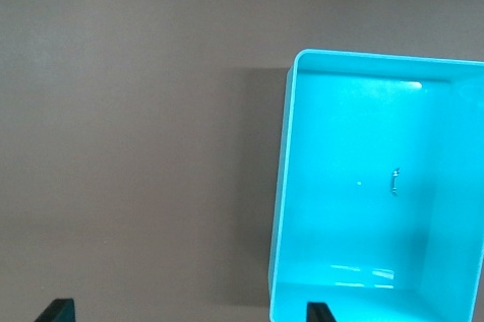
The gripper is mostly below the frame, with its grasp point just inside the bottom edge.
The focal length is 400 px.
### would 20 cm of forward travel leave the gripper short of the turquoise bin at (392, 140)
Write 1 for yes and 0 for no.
1

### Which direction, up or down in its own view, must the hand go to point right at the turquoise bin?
up

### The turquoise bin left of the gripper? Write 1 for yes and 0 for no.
0

